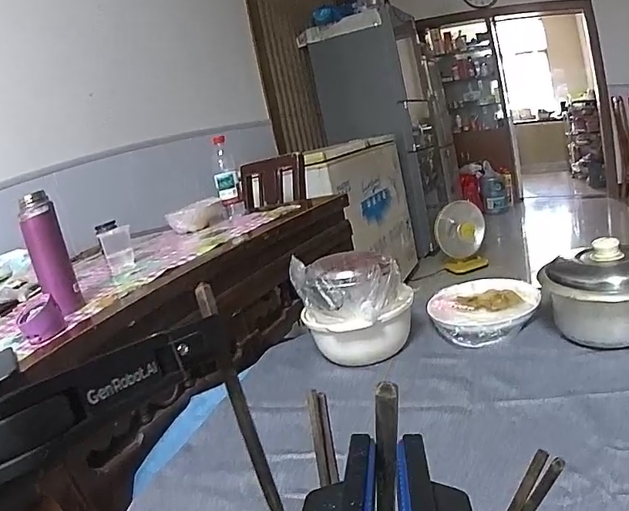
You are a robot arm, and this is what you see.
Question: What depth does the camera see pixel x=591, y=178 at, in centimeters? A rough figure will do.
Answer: Approximately 442 centimeters.

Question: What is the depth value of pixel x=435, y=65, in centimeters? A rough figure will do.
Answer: Approximately 451 centimeters.

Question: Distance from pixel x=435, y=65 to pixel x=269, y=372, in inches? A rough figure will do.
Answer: Approximately 178 inches.

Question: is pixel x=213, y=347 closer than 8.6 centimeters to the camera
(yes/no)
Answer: No.

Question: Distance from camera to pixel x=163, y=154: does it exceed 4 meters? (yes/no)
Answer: No.

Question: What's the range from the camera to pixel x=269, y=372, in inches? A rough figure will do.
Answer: Approximately 30 inches.

